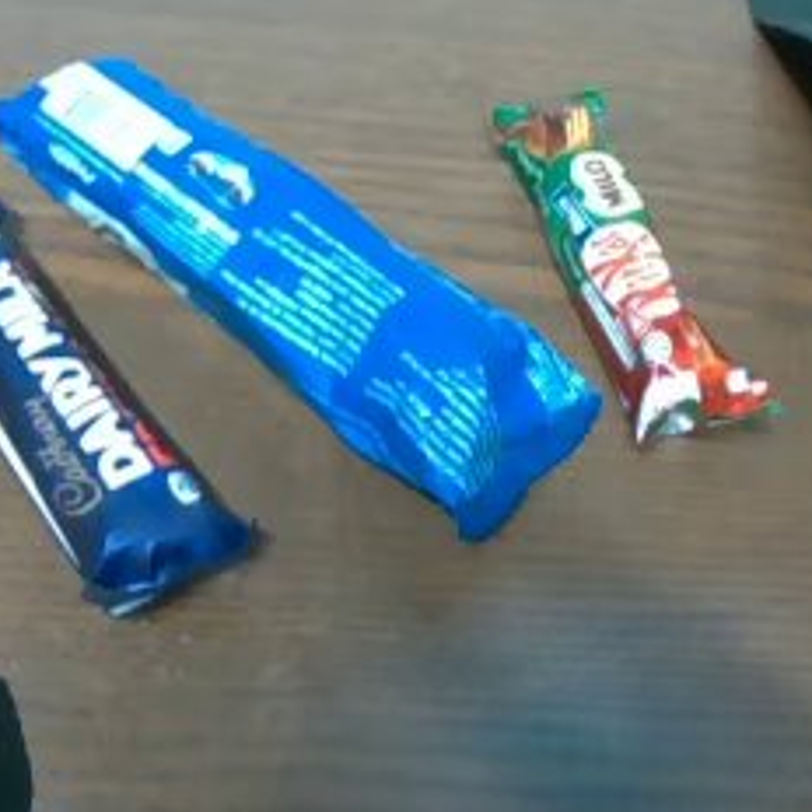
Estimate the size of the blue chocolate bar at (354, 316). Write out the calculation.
Physical size ≈ 16.6 cm
Edges: (55, 73), (544, 471)
Size in pixels = √((544 - 55)² + (471 - 73)²) = 630 px
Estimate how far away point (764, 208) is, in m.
0.37
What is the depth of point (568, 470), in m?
0.28
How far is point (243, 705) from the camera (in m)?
0.23
